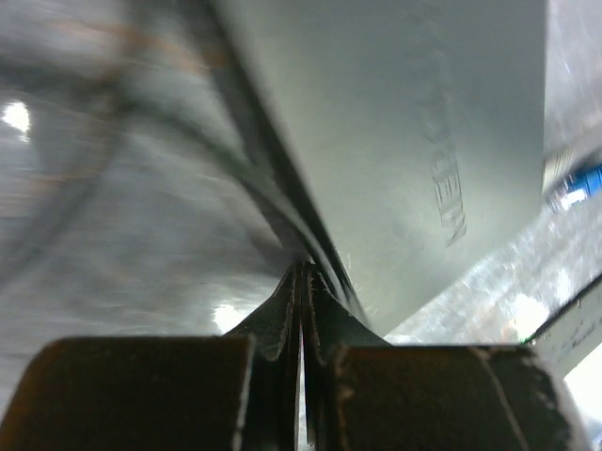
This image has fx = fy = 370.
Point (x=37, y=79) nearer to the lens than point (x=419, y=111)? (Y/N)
Y
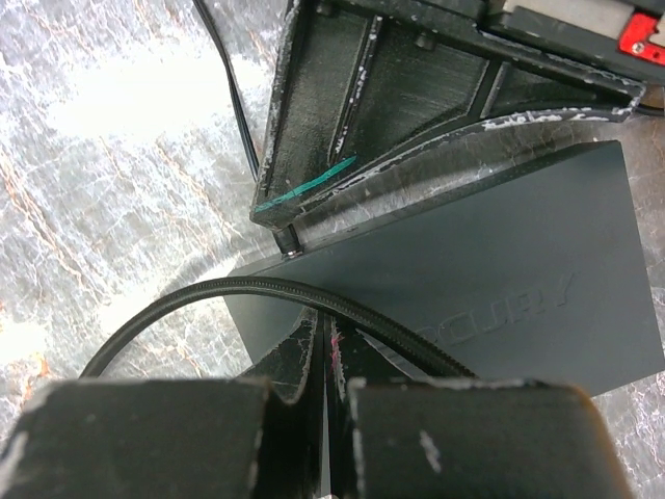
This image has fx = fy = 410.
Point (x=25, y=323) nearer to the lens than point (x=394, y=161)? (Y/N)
N
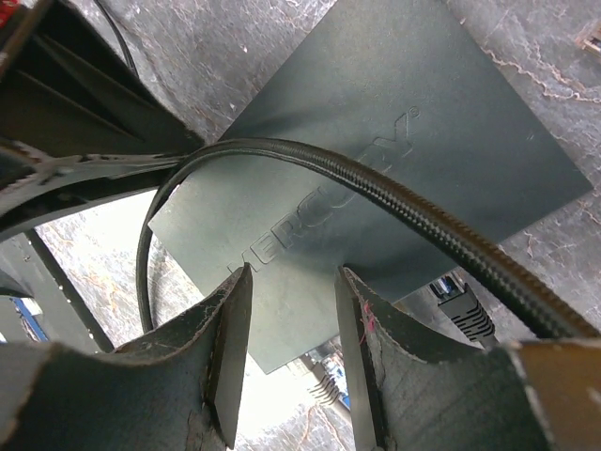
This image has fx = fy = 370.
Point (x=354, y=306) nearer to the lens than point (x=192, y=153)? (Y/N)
Y
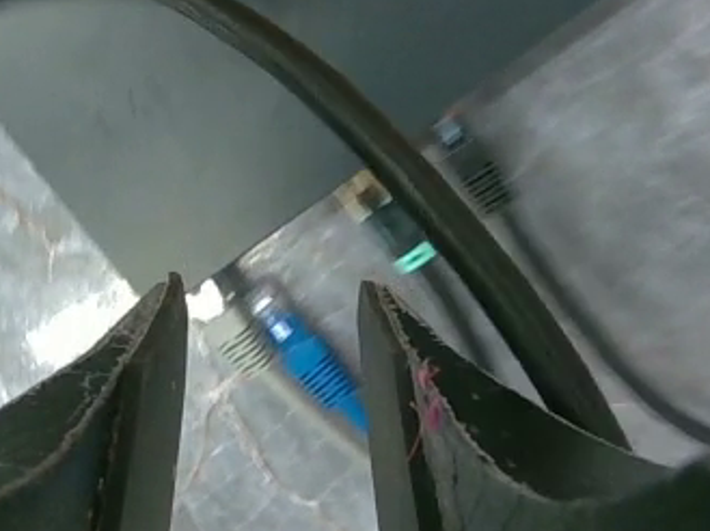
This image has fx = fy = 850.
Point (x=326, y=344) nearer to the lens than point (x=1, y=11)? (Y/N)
N
